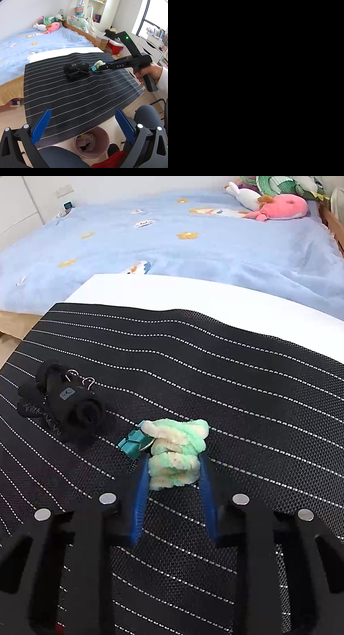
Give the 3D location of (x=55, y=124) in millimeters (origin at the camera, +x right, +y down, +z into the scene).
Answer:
(-62, 90, 151)

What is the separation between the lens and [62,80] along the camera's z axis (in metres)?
0.24

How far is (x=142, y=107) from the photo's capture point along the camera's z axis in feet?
0.91

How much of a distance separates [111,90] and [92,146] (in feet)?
1.61

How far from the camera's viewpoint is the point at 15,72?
32.8 cm

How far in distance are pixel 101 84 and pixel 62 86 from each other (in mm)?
120

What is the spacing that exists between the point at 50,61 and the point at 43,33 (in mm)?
820

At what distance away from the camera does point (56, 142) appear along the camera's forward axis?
125 mm

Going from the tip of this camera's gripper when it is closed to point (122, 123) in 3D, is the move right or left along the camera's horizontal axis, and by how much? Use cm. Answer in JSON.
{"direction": "right", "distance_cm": 4.9}

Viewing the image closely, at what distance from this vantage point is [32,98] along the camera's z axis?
179 mm

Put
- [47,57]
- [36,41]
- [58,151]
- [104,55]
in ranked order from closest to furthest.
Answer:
[58,151] < [47,57] < [104,55] < [36,41]

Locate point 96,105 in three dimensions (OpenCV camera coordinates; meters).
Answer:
(0.033, 0.057, 0.201)

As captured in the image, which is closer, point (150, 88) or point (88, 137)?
point (150, 88)

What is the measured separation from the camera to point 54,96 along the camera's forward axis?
197mm

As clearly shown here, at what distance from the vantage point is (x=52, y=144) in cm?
12.0

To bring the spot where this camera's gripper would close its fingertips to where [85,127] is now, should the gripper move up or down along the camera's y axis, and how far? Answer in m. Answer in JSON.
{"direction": "down", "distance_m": 0.057}

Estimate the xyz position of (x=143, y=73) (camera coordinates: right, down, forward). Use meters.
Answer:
(0.170, -0.031, 0.178)

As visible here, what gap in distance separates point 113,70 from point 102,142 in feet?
1.48

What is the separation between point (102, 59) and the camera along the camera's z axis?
36.5 centimetres

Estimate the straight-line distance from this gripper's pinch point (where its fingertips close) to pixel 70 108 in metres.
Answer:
0.07

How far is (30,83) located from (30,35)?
964 millimetres

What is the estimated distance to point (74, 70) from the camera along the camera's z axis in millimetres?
227

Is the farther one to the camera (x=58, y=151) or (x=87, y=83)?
(x=87, y=83)

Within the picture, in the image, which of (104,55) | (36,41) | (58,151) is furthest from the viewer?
(36,41)

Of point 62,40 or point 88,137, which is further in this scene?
point 62,40

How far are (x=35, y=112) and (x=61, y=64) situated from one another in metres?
0.20

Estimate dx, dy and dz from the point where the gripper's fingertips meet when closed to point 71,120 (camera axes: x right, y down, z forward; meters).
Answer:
(-0.026, 0.042, 0.036)
